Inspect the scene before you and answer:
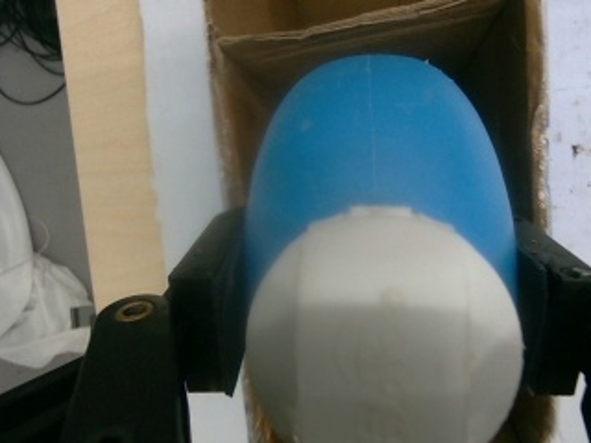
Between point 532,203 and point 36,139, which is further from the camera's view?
point 36,139

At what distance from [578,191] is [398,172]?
24.6cm

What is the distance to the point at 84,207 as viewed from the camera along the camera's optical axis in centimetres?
36.6

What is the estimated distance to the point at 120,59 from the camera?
34.3 centimetres

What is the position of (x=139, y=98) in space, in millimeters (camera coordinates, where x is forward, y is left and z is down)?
(340, 127, -101)

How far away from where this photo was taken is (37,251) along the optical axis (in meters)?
1.201

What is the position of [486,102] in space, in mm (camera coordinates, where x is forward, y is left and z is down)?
(142, -71, -44)

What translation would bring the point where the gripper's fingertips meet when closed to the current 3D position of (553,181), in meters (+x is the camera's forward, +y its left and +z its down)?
(0.140, -0.153, -0.034)

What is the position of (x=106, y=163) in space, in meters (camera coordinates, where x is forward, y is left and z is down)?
(0.354, 0.160, -0.050)

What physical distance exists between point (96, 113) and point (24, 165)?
1038 mm

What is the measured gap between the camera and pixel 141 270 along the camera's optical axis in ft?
1.155

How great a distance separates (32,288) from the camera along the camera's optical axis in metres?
1.156

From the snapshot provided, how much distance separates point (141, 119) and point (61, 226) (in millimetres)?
995

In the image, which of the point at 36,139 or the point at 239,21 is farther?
the point at 36,139

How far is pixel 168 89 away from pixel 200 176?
74mm

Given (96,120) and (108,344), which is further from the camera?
(96,120)

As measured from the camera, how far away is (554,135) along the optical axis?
251 mm

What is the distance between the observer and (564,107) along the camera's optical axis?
24.9 centimetres

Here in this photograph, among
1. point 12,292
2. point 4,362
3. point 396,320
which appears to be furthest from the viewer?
point 4,362

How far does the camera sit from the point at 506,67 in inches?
4.84

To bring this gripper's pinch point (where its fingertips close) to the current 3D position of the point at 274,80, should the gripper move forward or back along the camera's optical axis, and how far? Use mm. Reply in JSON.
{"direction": "forward", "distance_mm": 47}

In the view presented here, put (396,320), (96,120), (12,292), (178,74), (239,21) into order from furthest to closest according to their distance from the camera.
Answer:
(12,292) > (96,120) > (178,74) > (239,21) > (396,320)

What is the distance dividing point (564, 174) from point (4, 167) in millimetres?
1391

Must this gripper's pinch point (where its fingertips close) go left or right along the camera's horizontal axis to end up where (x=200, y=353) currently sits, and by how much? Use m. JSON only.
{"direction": "left", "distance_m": 0.037}

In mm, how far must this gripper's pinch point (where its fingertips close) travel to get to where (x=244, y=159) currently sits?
57

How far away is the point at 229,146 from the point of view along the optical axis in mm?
134

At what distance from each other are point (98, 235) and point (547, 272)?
1.191 feet
